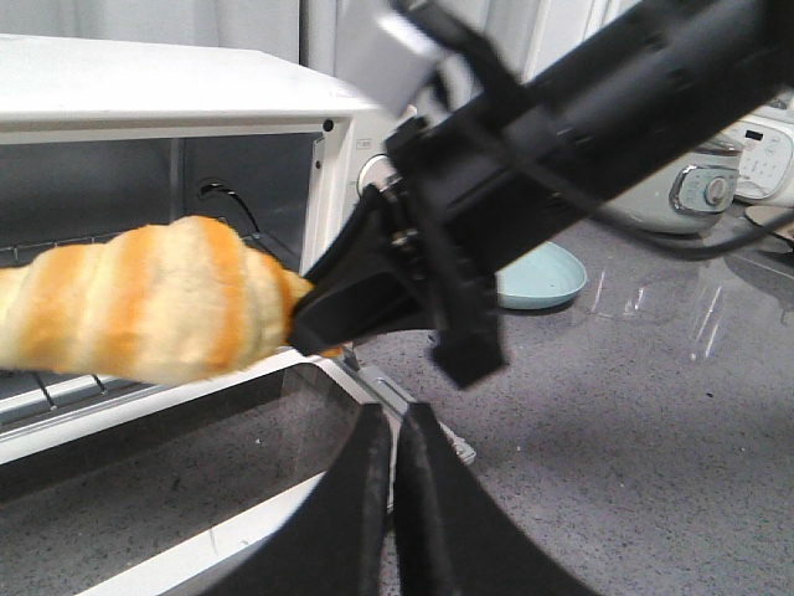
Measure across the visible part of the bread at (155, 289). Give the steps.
True size: about 6.3 cm
Edges: (155, 225), (155, 383)
Size in pixels = 383 - 225 = 158 px
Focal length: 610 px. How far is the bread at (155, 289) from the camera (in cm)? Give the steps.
Distance from the camera = focal length * true size / size in pixels = 610 * 6.3 / 158 = 24.3 cm
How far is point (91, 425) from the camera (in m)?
0.356
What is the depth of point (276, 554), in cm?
6.7
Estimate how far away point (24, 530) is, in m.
0.318
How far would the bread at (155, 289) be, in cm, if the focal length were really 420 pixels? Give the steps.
Distance from the camera = focal length * true size / size in pixels = 420 * 6.3 / 158 = 16.7 cm
